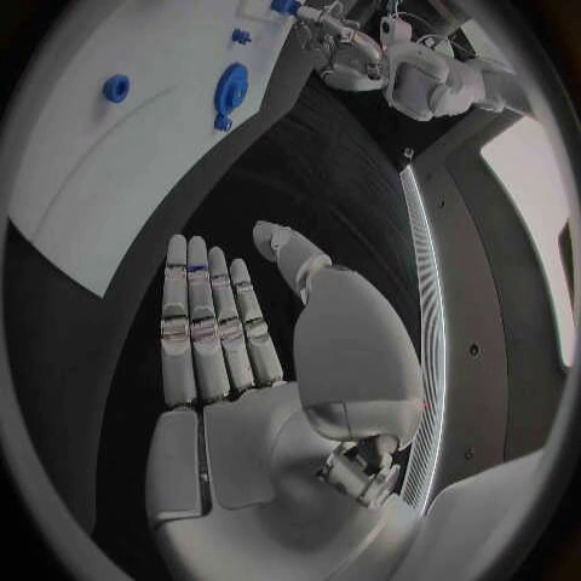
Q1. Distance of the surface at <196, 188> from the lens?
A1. 26.4 centimeters

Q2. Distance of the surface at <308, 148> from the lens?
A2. 107.5 centimeters

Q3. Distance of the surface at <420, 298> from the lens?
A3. 152.4 centimeters

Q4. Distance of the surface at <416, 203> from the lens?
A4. 207.7 centimeters

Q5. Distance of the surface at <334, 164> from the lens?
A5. 121.2 centimeters

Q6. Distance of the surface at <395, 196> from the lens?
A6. 188.5 centimeters

